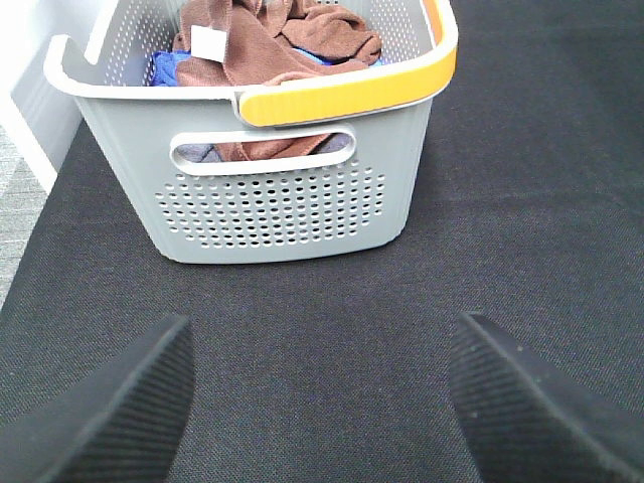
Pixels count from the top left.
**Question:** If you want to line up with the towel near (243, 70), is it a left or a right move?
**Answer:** Left.

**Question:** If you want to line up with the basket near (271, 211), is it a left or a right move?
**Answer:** Left.

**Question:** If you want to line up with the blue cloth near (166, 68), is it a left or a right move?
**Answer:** Left.

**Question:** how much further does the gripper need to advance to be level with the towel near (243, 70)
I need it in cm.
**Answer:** 39.0 cm.

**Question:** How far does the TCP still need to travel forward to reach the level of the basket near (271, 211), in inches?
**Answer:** 10.1 in.

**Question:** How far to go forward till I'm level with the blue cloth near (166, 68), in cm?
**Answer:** 42.1 cm.

